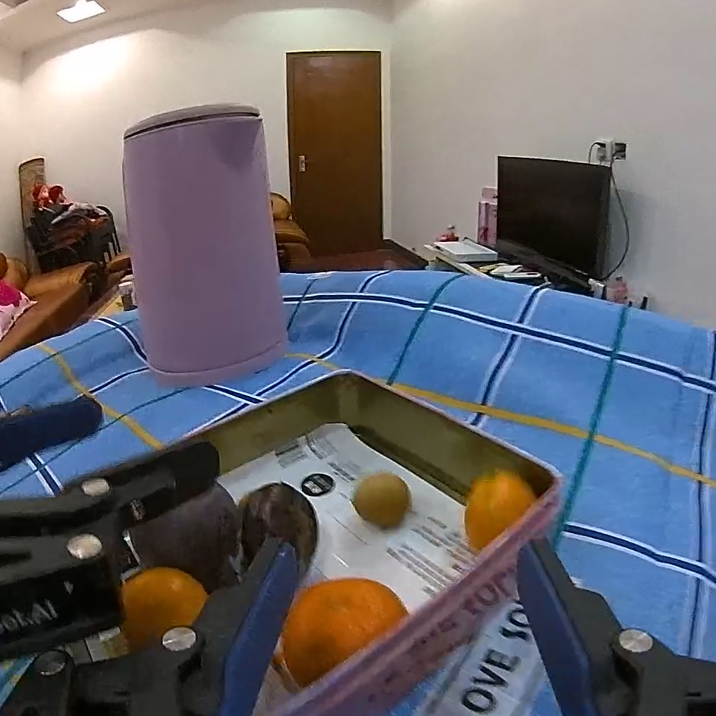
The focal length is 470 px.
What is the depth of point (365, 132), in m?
3.650
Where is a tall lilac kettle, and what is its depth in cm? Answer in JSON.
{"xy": [198, 210], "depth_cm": 29.6}
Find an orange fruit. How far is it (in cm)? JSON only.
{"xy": [337, 618], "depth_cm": 14.1}
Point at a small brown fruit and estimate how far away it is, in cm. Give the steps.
Pixel: (383, 494)
Opposite edges: (357, 486), (407, 511)
Apparent size = sqrt((407 - 357)^2 + (511 - 486)^2) = 56 px
Physical size ≈ 2.7 cm
Distance = focal length * physical size / apparent size = 470 * 2.7 / 56 = 22.7 cm
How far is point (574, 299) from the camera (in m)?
0.351
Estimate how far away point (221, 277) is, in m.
0.331
